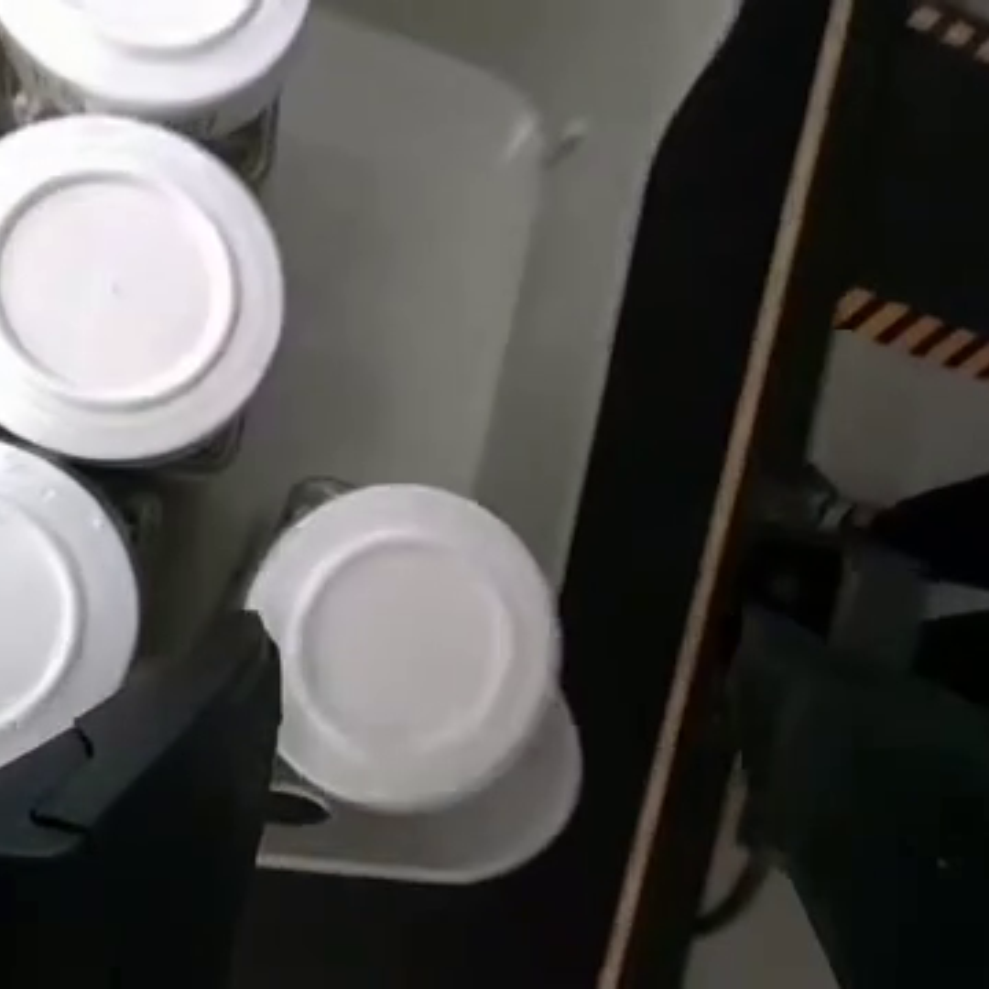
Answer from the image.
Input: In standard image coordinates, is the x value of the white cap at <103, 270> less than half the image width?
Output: yes
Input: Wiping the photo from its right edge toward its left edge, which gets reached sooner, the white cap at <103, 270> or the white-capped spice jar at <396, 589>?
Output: the white-capped spice jar
